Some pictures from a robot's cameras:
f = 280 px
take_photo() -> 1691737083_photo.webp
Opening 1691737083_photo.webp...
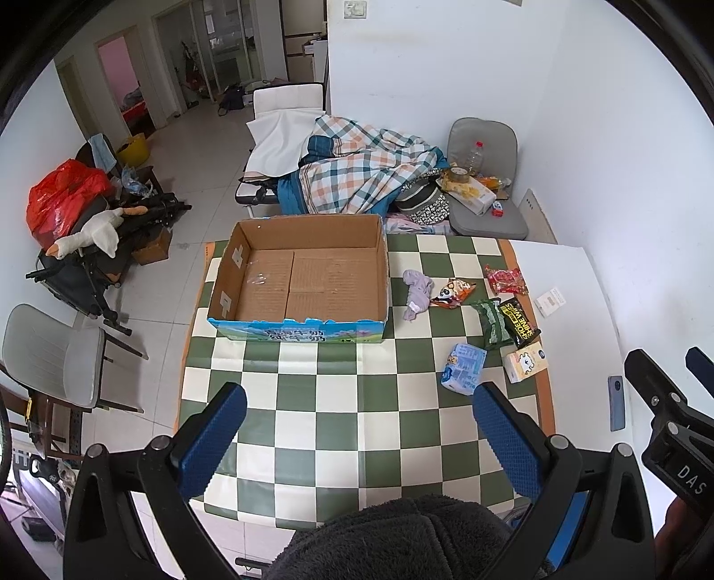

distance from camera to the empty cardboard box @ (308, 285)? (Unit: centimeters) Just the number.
60.2
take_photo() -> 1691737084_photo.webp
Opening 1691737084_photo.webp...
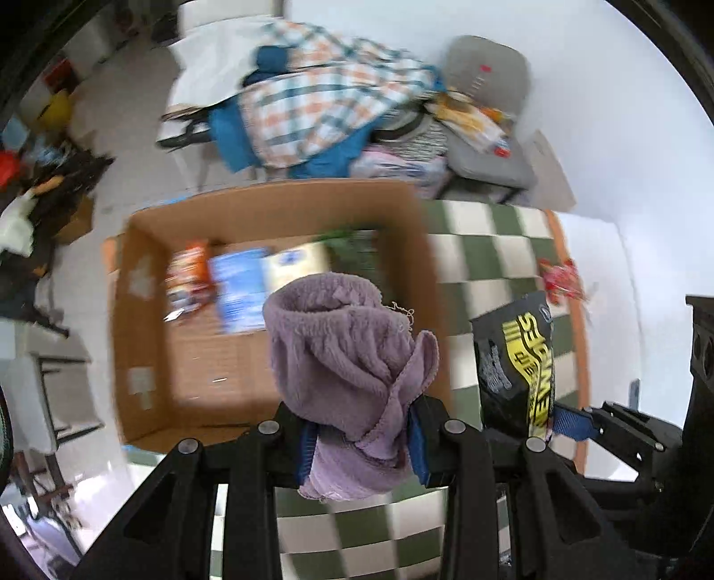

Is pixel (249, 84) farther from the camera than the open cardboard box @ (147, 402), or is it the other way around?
pixel (249, 84)
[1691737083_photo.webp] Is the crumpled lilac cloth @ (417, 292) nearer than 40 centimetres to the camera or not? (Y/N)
N
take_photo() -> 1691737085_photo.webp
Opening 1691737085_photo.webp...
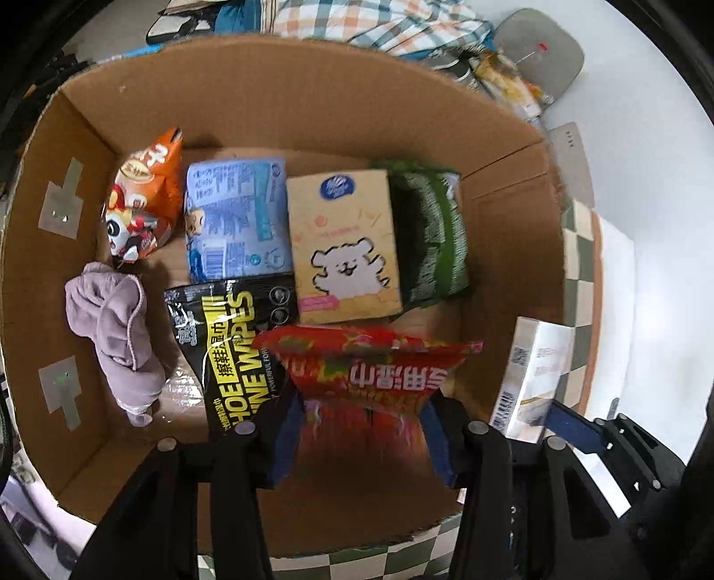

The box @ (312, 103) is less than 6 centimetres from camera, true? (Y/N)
N
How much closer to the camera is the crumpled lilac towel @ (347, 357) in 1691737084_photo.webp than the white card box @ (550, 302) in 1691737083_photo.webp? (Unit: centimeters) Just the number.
50.6
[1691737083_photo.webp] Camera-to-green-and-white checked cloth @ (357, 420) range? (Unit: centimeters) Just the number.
47.9
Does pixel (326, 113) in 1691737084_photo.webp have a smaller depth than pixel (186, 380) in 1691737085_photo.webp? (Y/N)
N
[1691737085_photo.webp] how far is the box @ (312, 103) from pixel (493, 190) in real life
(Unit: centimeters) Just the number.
15.7
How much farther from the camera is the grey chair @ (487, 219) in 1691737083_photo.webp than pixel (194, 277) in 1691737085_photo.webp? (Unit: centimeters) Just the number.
96.0
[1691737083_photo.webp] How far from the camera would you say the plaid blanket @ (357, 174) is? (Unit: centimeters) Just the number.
104.5
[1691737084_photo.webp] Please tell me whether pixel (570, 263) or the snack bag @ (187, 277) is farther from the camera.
pixel (570, 263)
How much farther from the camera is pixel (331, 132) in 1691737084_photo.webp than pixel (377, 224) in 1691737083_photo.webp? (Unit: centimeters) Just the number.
9.5
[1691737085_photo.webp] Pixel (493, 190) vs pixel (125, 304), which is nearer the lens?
pixel (125, 304)
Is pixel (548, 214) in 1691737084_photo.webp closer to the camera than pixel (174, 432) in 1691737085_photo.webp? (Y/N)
N
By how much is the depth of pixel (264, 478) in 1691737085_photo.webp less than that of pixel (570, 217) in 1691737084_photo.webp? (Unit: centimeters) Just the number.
39.1
